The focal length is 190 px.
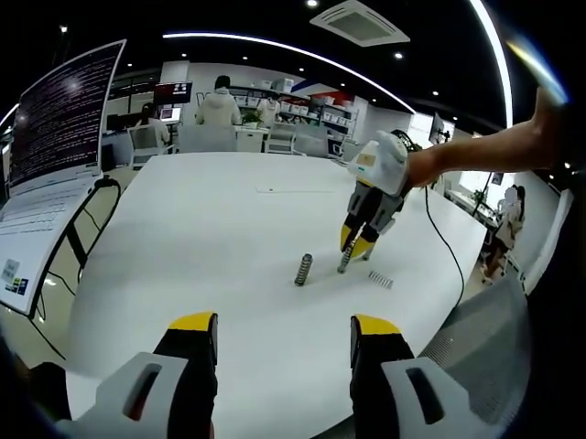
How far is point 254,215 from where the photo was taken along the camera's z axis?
0.464m

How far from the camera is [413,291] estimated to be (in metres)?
0.322

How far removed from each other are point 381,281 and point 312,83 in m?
6.649

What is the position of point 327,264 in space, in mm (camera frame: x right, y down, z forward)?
(74, 69, 357)

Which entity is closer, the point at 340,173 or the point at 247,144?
the point at 340,173

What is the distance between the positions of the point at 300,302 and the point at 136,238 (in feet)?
1.121

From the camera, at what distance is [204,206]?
461mm

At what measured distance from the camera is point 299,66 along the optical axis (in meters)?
4.237

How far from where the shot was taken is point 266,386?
0.159m

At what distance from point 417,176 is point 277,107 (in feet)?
15.957

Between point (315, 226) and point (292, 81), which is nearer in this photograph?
point (315, 226)

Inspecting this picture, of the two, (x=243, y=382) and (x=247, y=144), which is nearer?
(x=243, y=382)

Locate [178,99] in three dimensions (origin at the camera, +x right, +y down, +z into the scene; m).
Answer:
(-1.788, -2.101, 2.243)

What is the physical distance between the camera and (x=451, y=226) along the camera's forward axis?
2.451ft

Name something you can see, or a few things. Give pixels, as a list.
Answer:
- ceiling light strip [274, 43]

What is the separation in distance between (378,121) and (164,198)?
7475mm

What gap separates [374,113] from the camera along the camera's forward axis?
18.994 feet

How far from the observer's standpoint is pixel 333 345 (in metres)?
0.217
